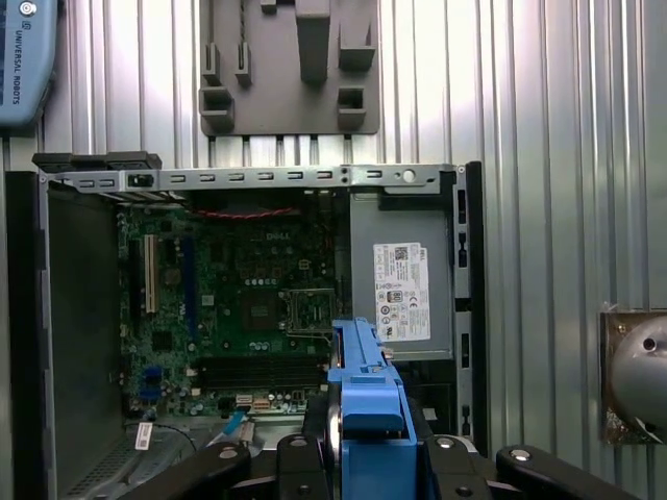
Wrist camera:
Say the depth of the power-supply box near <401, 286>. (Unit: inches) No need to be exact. ~13 inches.
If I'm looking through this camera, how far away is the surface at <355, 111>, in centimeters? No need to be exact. ~44 centimeters.
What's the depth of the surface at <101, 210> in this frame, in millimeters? ~430 millimeters.
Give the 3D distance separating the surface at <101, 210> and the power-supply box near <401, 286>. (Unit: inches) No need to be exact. ~13 inches.
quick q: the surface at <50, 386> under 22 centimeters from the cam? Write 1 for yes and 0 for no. 0
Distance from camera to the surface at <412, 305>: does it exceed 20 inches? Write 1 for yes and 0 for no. 0
